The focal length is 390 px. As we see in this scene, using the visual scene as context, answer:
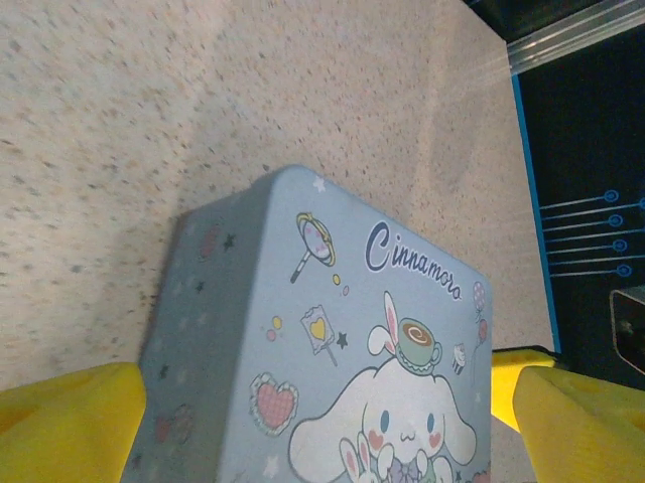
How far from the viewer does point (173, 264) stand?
0.17m

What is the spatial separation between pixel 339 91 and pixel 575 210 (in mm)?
502

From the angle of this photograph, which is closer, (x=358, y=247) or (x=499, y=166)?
(x=358, y=247)

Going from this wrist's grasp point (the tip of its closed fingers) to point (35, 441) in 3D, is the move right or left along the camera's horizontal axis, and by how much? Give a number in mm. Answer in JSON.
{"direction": "left", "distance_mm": 46}

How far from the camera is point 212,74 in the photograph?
206 mm

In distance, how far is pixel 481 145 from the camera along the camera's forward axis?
1.539ft

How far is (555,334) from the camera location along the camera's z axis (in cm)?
60.8

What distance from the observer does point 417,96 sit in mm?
369

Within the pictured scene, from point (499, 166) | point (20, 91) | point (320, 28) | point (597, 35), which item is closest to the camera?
point (20, 91)

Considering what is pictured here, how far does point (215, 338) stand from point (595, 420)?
98 millimetres

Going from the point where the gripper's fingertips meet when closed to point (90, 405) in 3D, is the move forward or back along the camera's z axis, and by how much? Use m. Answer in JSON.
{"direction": "back", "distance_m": 0.019}

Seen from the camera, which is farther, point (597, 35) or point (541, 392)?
point (597, 35)

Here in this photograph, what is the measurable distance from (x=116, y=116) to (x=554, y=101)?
0.67 m

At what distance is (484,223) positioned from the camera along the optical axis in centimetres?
44.1

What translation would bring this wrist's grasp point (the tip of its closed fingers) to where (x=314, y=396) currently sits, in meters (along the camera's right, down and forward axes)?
(-0.004, 0.016, 0.033)

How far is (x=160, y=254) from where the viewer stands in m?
0.17

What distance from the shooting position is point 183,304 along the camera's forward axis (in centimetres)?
14.9

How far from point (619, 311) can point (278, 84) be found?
0.776 feet

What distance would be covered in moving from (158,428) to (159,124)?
5.10 inches

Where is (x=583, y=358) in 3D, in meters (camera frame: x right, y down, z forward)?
(0.403, 0.182, 0.600)

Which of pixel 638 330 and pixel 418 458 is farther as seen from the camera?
pixel 638 330

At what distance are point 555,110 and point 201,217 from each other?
2.149 ft

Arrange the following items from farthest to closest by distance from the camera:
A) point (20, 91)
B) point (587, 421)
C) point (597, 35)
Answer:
point (597, 35)
point (20, 91)
point (587, 421)

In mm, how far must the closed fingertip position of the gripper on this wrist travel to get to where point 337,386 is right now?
44

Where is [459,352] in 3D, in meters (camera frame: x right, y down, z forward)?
(0.070, 0.057, 0.200)

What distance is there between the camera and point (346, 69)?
292mm

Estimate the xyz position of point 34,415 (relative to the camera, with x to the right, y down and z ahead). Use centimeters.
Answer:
(-5.0, 3.0, 6.7)
